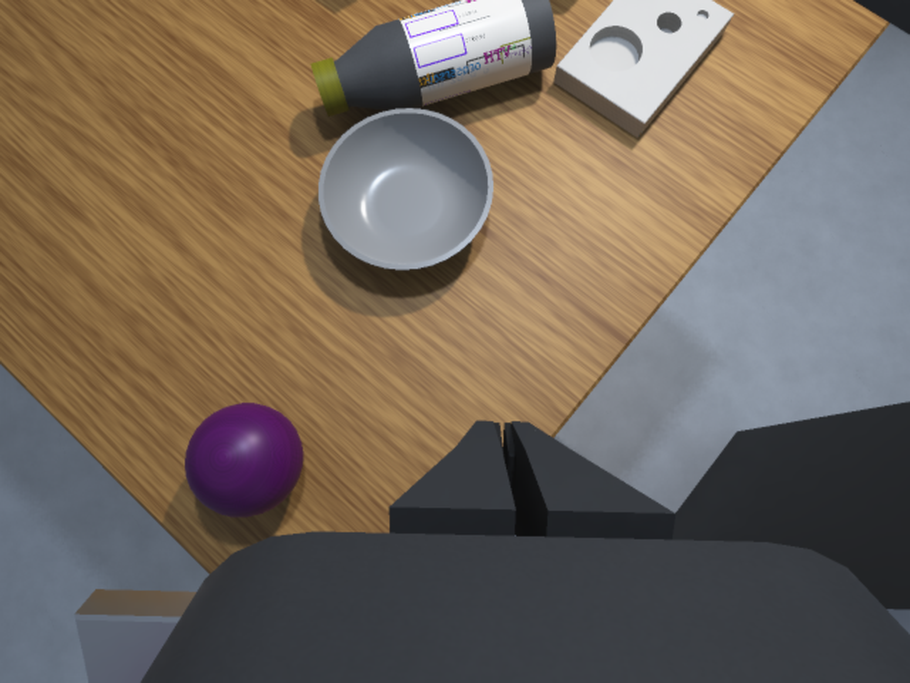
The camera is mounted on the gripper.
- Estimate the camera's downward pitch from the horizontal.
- 77 degrees
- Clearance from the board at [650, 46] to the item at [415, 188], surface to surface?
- 75 mm
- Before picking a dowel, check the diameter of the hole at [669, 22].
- 15 mm
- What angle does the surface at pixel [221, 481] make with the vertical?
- 67 degrees
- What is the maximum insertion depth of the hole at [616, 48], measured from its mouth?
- 9 mm
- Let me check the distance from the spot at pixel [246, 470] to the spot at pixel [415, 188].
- 188 mm
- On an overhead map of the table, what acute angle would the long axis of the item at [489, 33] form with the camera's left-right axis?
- 18 degrees
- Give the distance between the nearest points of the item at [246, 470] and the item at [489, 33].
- 174 mm
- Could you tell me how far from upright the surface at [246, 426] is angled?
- 53 degrees
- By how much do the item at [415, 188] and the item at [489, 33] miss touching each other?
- 5 mm
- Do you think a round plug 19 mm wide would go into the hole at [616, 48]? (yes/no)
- Yes
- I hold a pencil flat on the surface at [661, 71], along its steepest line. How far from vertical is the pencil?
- 90 degrees
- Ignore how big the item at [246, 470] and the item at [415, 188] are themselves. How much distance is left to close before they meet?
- 92 mm
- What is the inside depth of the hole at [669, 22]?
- 13 mm
